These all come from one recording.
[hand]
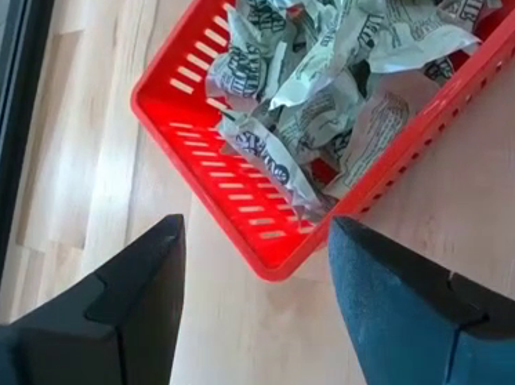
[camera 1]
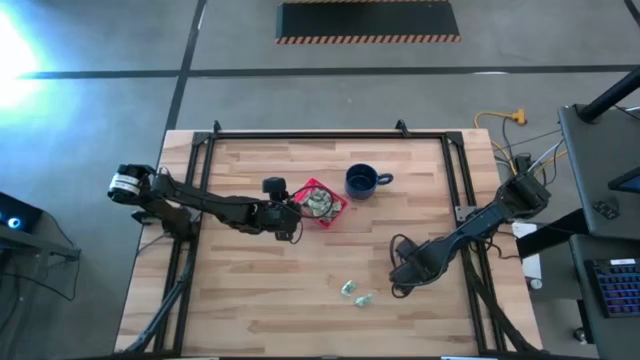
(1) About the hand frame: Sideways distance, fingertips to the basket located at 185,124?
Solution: Left 2.6 centimetres
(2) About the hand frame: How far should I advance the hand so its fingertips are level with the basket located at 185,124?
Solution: 10.8 centimetres
